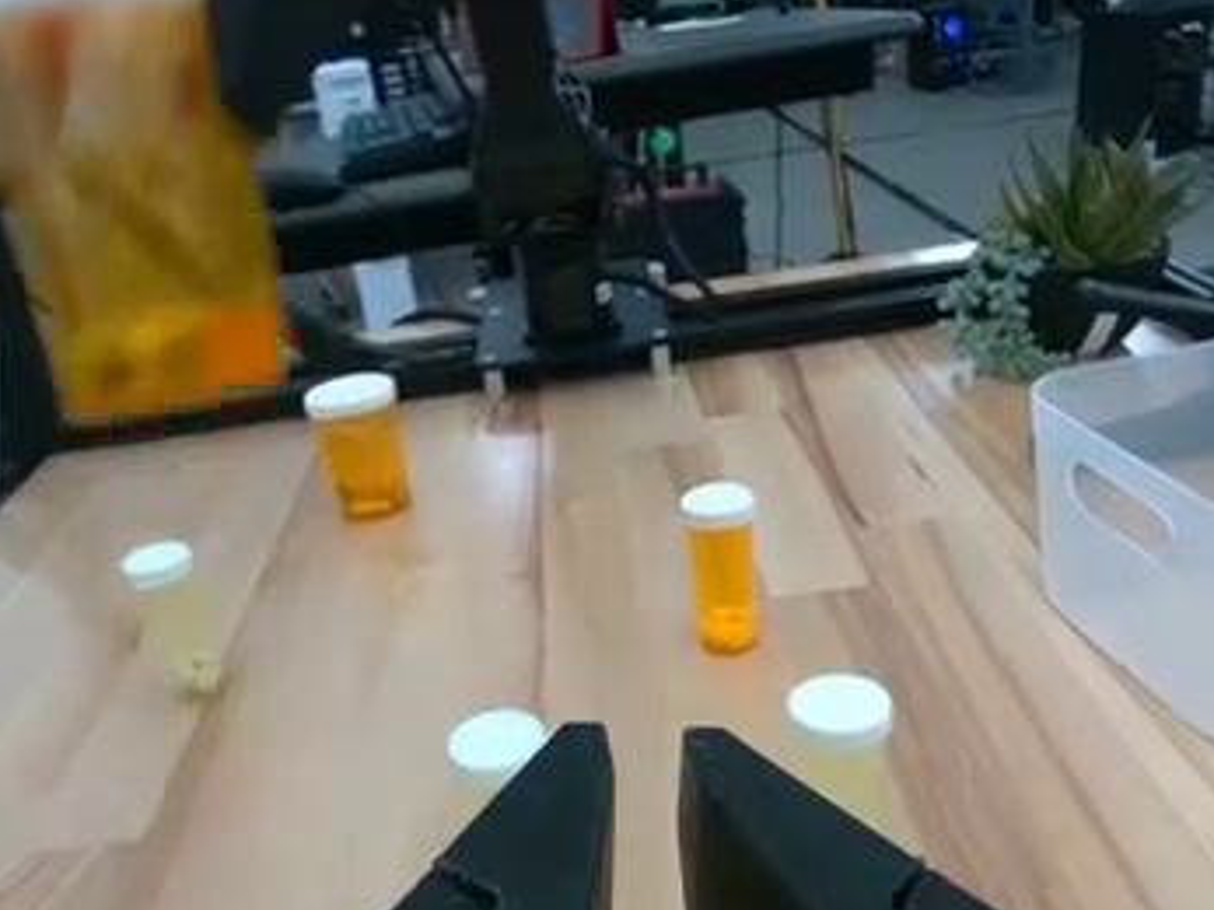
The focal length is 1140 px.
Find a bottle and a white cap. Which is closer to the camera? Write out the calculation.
Bottle: pixel (155, 568), depth ≈ 43.1 cm
White cap: pixel (841, 705), depth ≈ 29.2 cm
Compare the depths: 29.2 < 43.1
Closer to the camera: white cap
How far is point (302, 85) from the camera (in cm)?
18.2
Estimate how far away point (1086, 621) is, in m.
0.405
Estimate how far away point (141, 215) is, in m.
0.162
